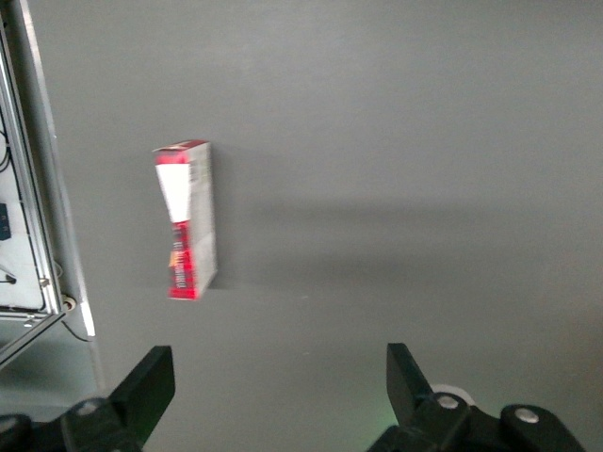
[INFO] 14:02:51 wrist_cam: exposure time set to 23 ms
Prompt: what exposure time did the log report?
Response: It was 23 ms

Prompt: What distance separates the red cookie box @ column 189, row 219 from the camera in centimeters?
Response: 49.0

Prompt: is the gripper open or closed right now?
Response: The gripper is open.

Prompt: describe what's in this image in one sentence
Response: A red and white carton sits on a plain grey surface, with black gripper fingers at the bottom and a metal frame with some cables on the left.

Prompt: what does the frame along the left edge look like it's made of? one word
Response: Metal

